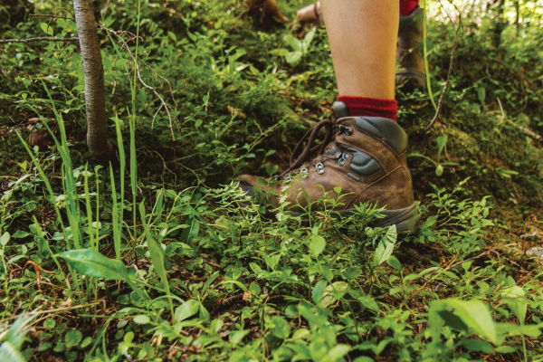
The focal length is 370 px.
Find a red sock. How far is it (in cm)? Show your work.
Position in the image: (370, 107)
Edge pixels: (338, 100), (397, 110)
Size in pixels = sqrt((397 - 338)^2 + (110 - 100)^2) = 60 px
Actual size ≈ 10.0 cm
Distance = focal length * actual size / size in pixels = 370 * 10.0 / 60 = 61.7 cm
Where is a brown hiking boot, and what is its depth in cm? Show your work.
Position in the image: (347, 169)
Edge pixels: (241, 182), (405, 166)
Size in pixels = sqrt((405 - 241)^2 + (182 - 166)^2) = 165 px
Actual size ≈ 27.9 cm
Distance = focal length * actual size / size in pixels = 370 * 27.9 / 165 = 62.6 cm
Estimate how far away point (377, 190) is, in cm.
62.5
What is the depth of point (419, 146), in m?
0.828
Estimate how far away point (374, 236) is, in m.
0.491
